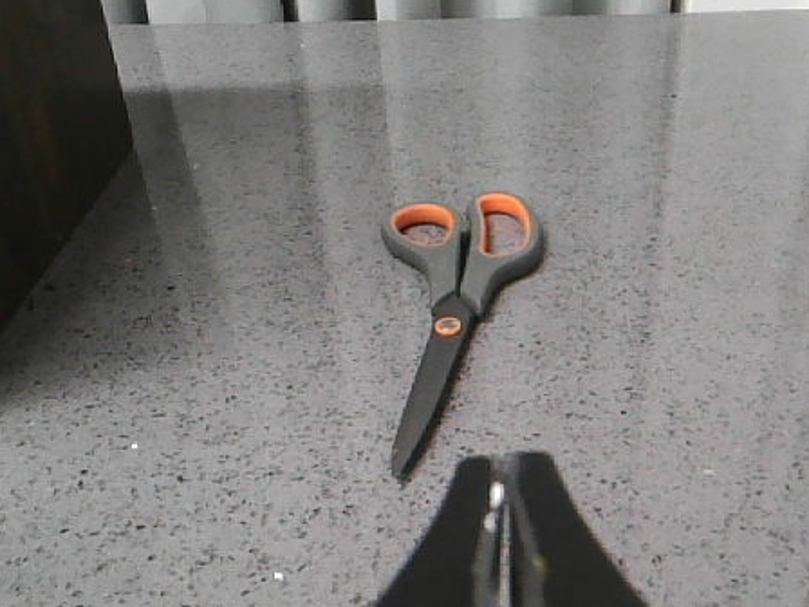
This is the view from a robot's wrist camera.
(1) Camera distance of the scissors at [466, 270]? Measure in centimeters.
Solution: 39.9
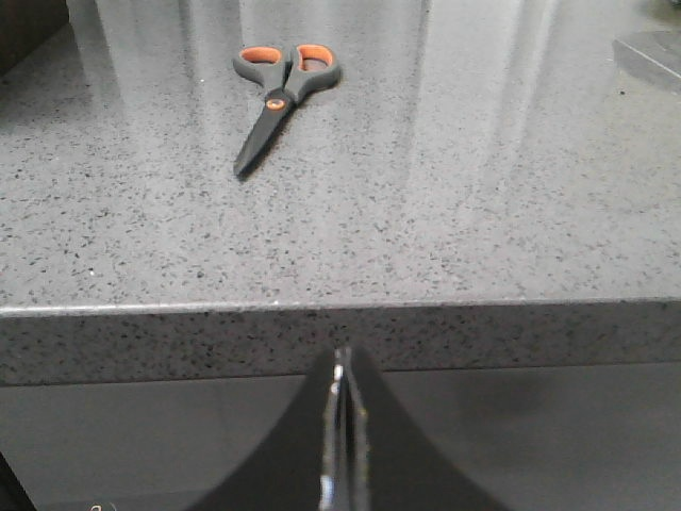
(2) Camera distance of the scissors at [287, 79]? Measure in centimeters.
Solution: 36.7
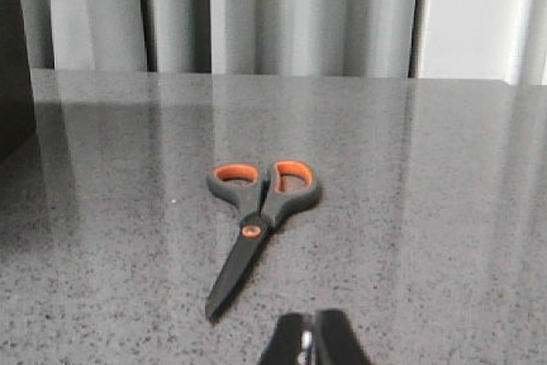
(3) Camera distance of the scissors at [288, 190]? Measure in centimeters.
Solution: 43.7
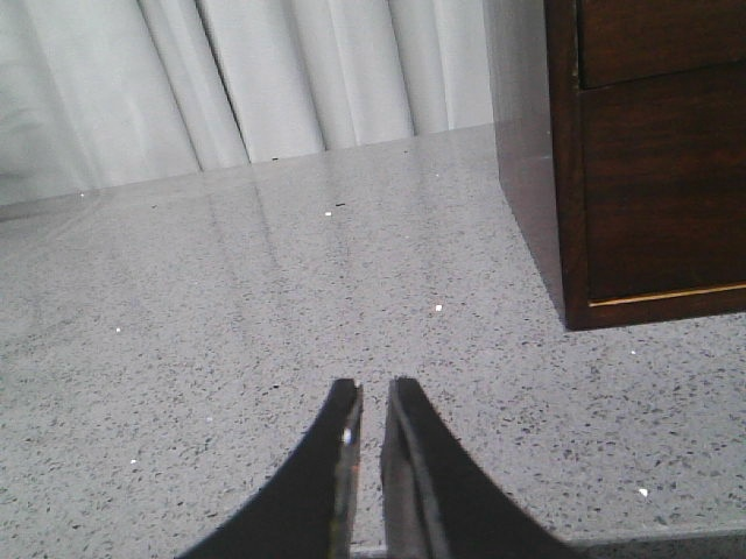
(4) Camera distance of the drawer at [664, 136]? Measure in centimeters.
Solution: 24.2
